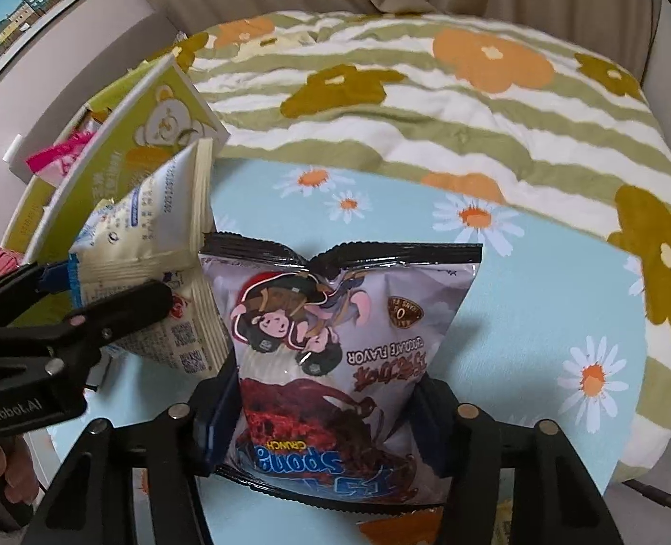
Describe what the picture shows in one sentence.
A black gripper holds an upside-down chocolate-flavour snack bag over a light blue surface printed with daisies, with another gripper holding a cream packet on the left and a striped, flowered fabric behind.
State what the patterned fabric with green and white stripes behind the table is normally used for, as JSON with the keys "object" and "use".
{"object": "striped, flowered bedding-like fabric", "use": "covering a bed or keeping someone warm"}
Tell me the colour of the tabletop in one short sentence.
The tabletop is light blue.
If you measured straight from the purple chocolate-snack bag seen at column 335, row 364 to pixel column 497, row 56 with a ruler, what would you get? (Unit: cm) Digits only.
72.9
